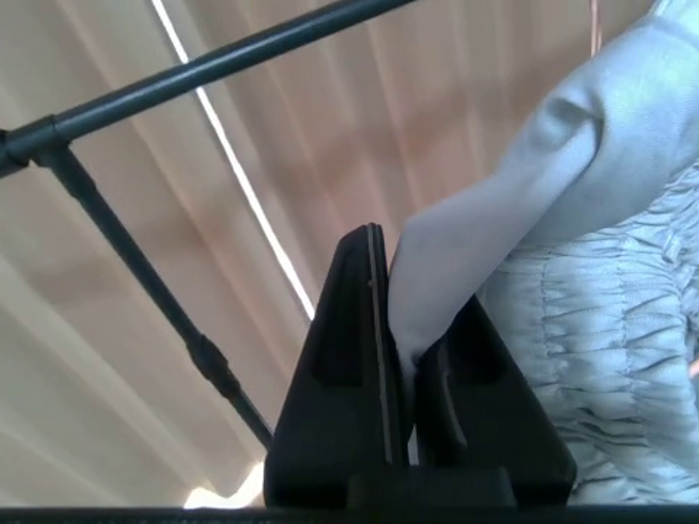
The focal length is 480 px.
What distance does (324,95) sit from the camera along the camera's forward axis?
606 millimetres

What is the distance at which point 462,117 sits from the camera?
2.206 ft

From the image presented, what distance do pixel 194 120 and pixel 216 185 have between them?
9.4 cm

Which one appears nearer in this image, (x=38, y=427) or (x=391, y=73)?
(x=391, y=73)

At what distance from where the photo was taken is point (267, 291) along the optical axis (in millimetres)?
774

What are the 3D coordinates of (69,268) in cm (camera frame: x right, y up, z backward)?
(-40.2, -0.9, -67.4)

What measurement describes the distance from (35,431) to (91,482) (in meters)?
0.20

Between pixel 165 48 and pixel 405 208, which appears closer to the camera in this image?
pixel 165 48

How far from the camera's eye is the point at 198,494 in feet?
3.57

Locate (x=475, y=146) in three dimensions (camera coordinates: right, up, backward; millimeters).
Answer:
(190, 175, -709)

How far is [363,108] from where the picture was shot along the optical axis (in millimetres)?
630

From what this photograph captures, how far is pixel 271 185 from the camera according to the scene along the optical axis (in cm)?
66.5

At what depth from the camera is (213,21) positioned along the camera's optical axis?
0.54m

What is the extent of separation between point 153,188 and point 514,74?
0.52 metres

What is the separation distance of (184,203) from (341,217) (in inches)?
8.97

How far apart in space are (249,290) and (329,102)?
1.064 ft

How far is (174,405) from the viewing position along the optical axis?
88.4 centimetres

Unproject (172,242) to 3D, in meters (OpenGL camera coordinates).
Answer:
(-0.257, 0.029, -0.687)

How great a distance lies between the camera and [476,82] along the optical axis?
0.64m

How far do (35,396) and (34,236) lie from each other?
0.33 meters
